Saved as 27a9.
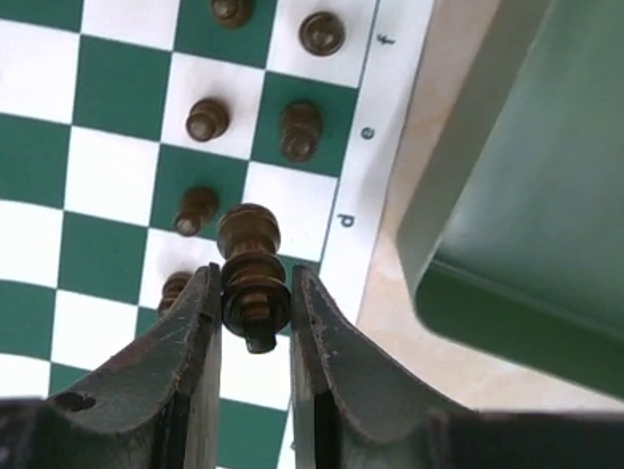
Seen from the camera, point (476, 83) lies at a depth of 22.4 cm.
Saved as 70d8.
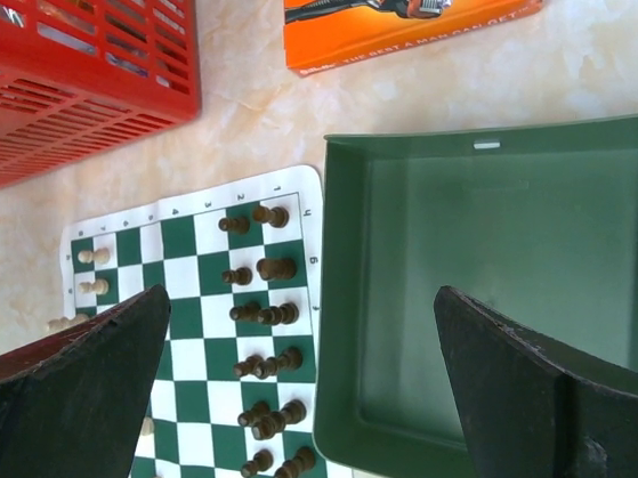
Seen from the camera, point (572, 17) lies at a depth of 26.8 cm.
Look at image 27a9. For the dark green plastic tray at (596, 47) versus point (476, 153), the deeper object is the dark green plastic tray at (596, 47).
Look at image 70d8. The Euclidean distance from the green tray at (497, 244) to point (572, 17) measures 14.4 cm.
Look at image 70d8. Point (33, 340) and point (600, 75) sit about 60.6 cm from each other.
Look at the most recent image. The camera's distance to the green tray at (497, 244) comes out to 28.3 cm.
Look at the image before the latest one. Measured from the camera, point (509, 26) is 20.8 cm away.
